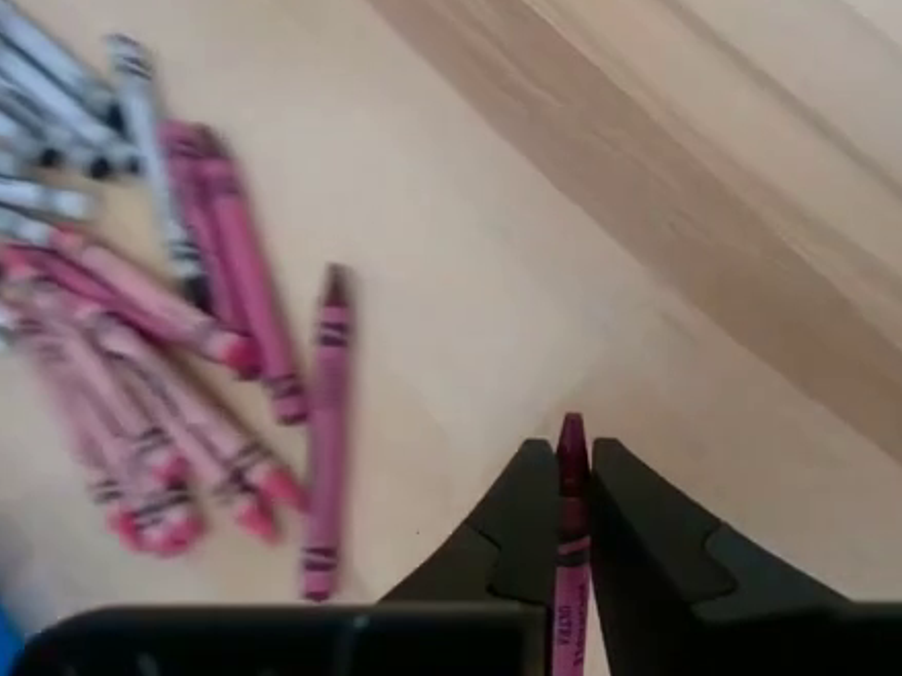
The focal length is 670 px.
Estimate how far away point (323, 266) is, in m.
0.186
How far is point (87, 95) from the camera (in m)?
0.205
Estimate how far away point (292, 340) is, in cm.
18.9
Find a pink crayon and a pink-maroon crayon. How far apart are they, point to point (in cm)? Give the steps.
Pink crayon: at (181, 138), depth: about 19.5 cm
Pink-maroon crayon: at (245, 261), depth: about 18.7 cm
Gap in the image plane: about 4.4 cm
Depth gap = 19.5 - 18.7 = 0.8 cm
Total distance = sqrt(gap in the image plane^2 + depth gap^2) = sqrt(4.4^2 + 0.8^2) = 4.5 cm
